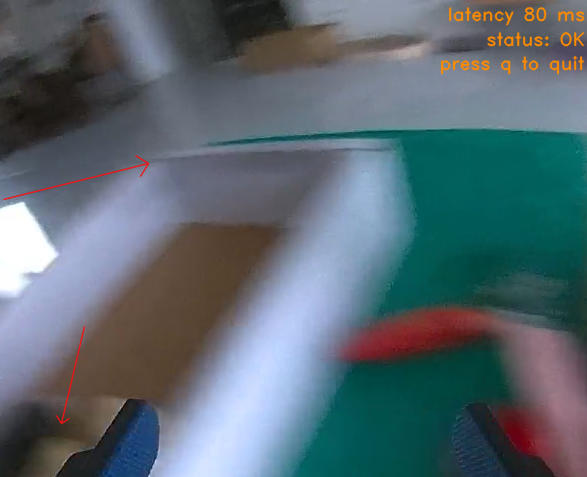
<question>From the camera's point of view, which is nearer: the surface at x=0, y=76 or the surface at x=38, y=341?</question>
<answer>The surface at x=38, y=341.</answer>
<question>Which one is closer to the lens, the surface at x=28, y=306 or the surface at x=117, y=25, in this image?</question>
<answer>The surface at x=28, y=306.</answer>
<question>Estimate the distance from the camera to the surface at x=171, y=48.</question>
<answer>12.7 ft or so.</answer>
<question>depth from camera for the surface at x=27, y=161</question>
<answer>That's 11.9 ft.</answer>
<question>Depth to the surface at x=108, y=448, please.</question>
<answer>Estimated at 0.3 ft.</answer>
